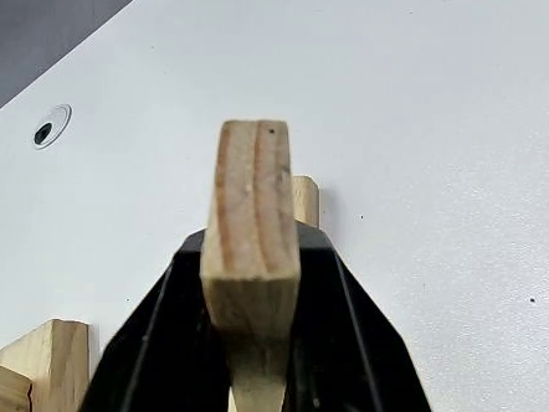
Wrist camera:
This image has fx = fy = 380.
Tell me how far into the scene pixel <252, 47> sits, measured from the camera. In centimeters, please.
27.3cm
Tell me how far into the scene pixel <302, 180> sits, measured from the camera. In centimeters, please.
19.9cm
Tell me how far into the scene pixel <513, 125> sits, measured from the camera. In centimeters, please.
17.8cm
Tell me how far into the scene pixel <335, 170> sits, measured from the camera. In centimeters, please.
20.2cm
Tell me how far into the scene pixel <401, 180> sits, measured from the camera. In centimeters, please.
18.7cm
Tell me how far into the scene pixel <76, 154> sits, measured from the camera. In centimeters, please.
31.4cm
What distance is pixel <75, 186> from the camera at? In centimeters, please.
29.5cm
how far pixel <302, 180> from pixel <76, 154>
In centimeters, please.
22.0cm
